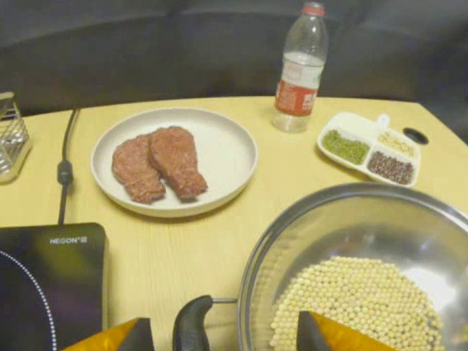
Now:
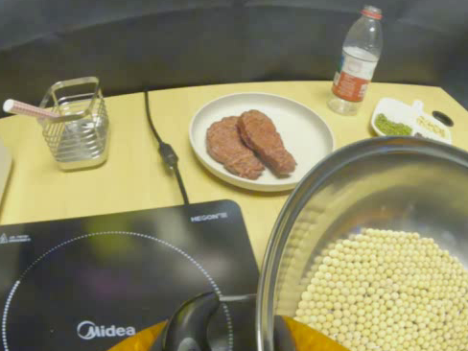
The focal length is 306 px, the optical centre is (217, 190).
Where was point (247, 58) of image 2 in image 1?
[184, 72]
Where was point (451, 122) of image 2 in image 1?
[425, 139]
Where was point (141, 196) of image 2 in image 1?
[37, 213]
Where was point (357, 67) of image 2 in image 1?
[297, 74]
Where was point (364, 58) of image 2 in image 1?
[307, 62]
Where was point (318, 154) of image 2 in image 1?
[238, 177]
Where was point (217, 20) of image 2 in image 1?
[148, 31]
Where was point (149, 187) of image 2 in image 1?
[46, 205]
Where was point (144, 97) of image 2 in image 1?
[73, 112]
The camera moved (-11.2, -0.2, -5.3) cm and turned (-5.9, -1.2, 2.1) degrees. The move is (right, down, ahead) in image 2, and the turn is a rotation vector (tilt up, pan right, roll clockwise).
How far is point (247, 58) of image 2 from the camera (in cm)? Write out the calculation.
Match in image 1: (184, 72)
Lens distortion: too large to triangulate
Depth by eye ≈ 51.8 cm
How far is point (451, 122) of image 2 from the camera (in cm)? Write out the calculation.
Match in image 1: (425, 139)
Lens distortion: too large to triangulate
Depth by eye ≈ 50.3 cm
